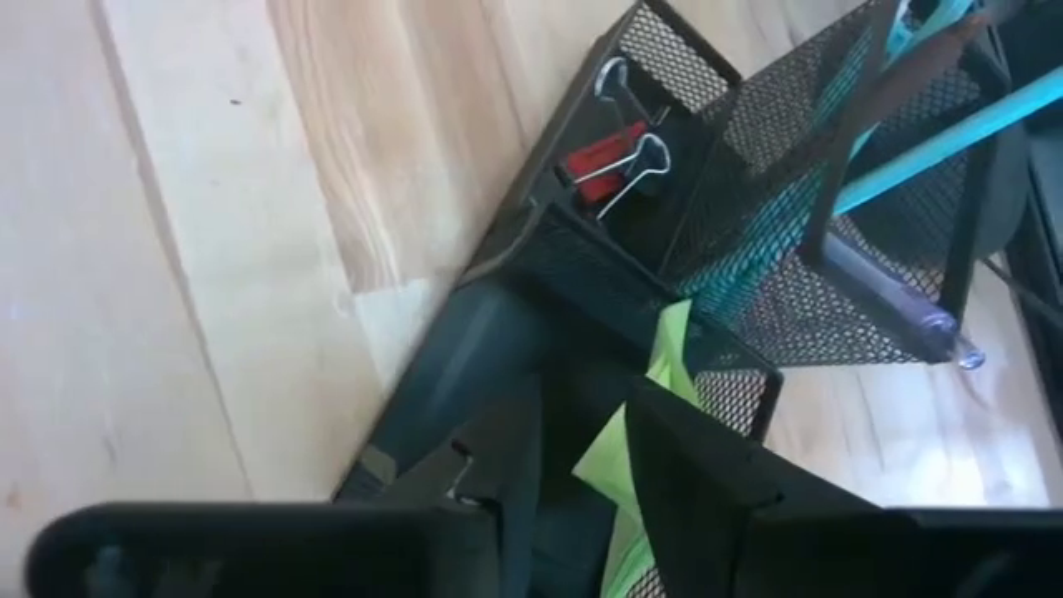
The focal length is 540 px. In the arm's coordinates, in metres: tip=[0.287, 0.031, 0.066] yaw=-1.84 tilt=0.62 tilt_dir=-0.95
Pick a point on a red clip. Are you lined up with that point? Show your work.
Red clip: pixel (602, 153)
Going straight down, the gripper lands at: (464, 381)
Gap right in the image ≈ 0.048 m
Gap up in the image ≈ 0.086 m
Image right, in the arm's axes = (cos(yaw), sin(yaw)) = (cos(-1.84), sin(-1.84)) = (-0.266, -0.964)
Image up, in the arm's axes = (-sin(yaw), cos(yaw)) = (0.964, -0.266)
Move = gap right · image right + gap up · image up = 0.048 · (-0.266, -0.964) + 0.086 · (0.964, -0.266) = (0.070, -0.069) m
Goal = tip + move = (0.287, 0.031) + (0.070, -0.069) = (0.357, -0.038) m
Length of the move = √(0.070² + (-0.069)²) = 0.098 m
Lined up (within 0.02 m)? 0.098 ≥ 0.02, so no
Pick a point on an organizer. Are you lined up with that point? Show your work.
Organizer: pixel (748, 249)
Going straight down, the gripper lands at: (464, 381)
Gap right in the image ≈ 0.078 m
Gap up in the image ≈ 0.043 m
Image right, in the arm's axes = (cos(yaw), sin(yaw)) = (cos(-1.84), sin(-1.84)) = (-0.266, -0.964)
Image up, in the arm's axes = (-sin(yaw), cos(yaw)) = (0.964, -0.266)
Move = gap right · image right + gap up · image up = 0.078 · (-0.266, -0.964) + 0.043 · (0.964, -0.266) = (0.021, -0.087) m
Goal = tip + move = (0.287, 0.031) + (0.021, -0.087) = (0.308, -0.056) m
Length of the move = √(0.021² + (-0.087)²) = 0.089 m
Lined up (within 0.02 m)? 0.089 ≥ 0.02, so no
